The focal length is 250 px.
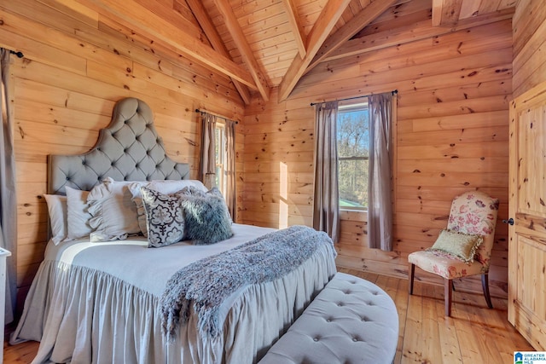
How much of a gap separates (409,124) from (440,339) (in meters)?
2.24

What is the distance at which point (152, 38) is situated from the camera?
2799mm

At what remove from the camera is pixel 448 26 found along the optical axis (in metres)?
2.78

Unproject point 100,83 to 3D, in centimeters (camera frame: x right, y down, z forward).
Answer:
(-166, -94, 238)

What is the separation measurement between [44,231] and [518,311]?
393 centimetres

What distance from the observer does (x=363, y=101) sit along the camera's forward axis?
3.28 metres

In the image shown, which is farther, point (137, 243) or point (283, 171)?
point (283, 171)

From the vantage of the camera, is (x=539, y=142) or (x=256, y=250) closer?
(x=256, y=250)

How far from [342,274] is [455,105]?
2333 millimetres

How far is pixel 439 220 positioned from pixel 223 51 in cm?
361

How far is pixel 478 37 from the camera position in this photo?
8.83 feet

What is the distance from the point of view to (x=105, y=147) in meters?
2.32

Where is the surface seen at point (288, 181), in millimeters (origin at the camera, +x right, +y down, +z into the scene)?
(248, -13, 3895)

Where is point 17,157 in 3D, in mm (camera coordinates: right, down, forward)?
(-1968, -191, 1906)

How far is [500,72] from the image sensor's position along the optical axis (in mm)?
2609

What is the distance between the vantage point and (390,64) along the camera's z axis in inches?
123

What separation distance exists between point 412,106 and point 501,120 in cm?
86

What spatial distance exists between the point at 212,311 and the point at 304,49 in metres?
2.97

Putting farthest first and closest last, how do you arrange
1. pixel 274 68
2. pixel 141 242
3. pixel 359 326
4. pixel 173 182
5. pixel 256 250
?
pixel 274 68, pixel 173 182, pixel 141 242, pixel 256 250, pixel 359 326

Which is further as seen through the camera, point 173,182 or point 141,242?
point 173,182

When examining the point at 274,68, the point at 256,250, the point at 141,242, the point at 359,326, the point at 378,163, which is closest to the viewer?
the point at 359,326

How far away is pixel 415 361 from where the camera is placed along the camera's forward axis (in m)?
1.67

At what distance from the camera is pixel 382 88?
3.16 metres
